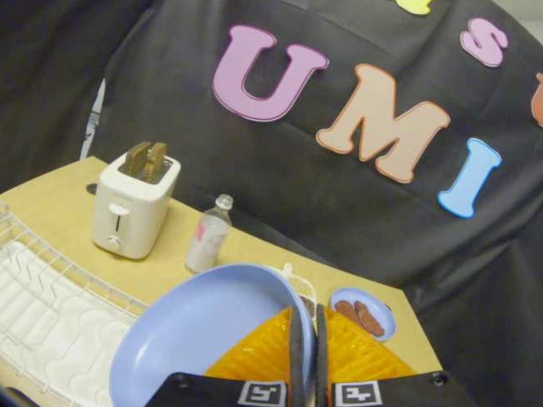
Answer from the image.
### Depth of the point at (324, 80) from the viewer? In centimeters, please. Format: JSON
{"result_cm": 69.2}

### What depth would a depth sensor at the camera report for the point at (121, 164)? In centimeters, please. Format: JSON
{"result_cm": 46.6}

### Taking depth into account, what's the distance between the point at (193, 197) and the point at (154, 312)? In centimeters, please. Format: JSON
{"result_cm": 67.4}

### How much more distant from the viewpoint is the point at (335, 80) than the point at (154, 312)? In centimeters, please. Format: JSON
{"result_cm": 46.8}

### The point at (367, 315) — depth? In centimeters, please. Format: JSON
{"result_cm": 60.4}

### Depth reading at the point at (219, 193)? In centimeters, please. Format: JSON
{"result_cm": 84.8}

